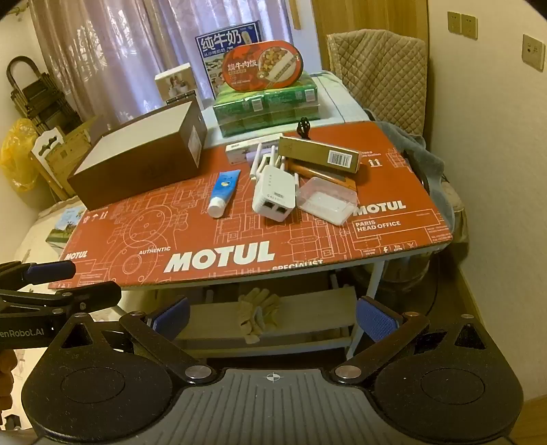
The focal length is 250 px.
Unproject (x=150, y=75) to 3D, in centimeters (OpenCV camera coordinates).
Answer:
(-90.4, -118.3, 145.2)

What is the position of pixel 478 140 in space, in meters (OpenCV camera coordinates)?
(0.746, -0.350, 0.659)

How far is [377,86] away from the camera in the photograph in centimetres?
82.8

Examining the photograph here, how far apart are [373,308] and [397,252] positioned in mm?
258

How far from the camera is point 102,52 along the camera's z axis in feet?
3.923

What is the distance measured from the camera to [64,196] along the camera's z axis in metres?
1.266

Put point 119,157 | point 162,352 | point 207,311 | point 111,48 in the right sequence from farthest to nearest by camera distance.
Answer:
point 111,48 → point 207,311 → point 119,157 → point 162,352

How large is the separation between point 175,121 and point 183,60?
1344 millimetres

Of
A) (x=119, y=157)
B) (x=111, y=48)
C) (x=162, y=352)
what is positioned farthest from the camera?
(x=111, y=48)

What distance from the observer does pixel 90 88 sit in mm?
1388

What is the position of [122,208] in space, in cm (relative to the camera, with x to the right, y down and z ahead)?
(-35.8, -6.7, 53.1)

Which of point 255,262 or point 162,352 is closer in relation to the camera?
point 162,352

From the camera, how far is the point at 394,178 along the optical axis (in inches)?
16.42

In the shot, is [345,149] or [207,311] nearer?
[345,149]

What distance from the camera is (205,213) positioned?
45.4 cm

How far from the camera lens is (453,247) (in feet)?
3.184

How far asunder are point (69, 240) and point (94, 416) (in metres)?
0.673

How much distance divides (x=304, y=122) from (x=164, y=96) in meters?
0.599

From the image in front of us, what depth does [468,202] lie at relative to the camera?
31.94 inches

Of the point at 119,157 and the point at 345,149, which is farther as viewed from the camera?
the point at 119,157

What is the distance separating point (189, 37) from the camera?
1275 mm

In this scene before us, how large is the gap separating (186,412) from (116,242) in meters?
0.510

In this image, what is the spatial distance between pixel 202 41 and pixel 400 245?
0.888m
